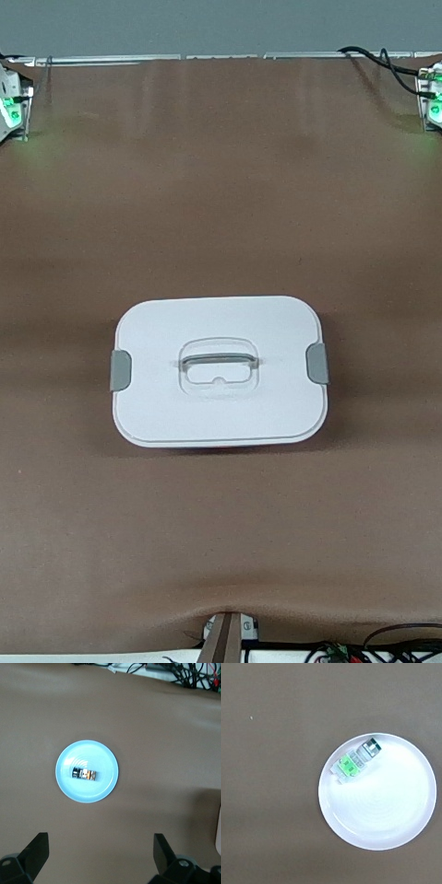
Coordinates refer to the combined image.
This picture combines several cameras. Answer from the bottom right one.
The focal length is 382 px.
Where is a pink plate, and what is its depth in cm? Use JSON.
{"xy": [386, 822], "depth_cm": 61.4}
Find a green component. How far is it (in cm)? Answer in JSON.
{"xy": [352, 765], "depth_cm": 58.4}
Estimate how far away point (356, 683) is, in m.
0.602
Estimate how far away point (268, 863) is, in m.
0.642
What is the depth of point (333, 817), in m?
0.614
